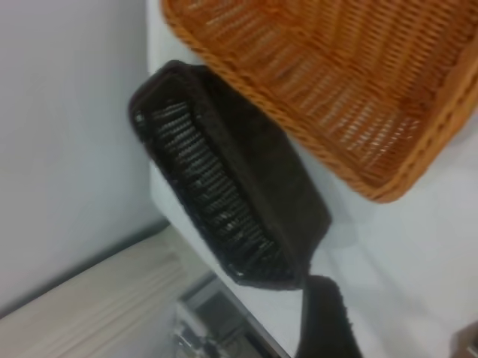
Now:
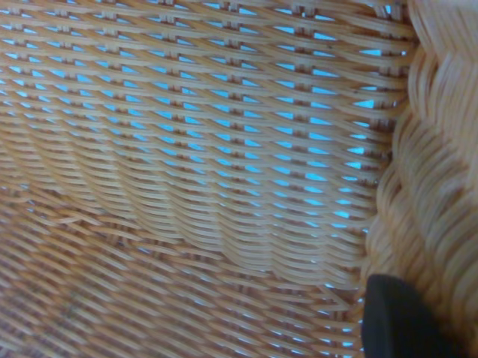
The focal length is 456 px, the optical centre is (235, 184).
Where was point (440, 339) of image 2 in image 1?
on the gripper
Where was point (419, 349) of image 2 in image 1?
on the gripper
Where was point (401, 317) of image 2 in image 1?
on the gripper
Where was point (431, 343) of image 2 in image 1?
on the gripper
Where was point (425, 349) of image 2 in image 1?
on the gripper
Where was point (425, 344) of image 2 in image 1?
on the gripper
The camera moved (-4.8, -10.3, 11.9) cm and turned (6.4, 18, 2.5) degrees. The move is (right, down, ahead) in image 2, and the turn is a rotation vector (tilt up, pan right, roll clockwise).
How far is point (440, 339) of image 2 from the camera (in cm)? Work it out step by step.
Match in image 1: it moves with the camera, so can't triangulate
Estimated depth ≈ 8.6 cm
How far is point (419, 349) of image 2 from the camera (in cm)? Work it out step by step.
Match in image 1: it moves with the camera, so can't triangulate
Estimated depth ≈ 8.2 cm
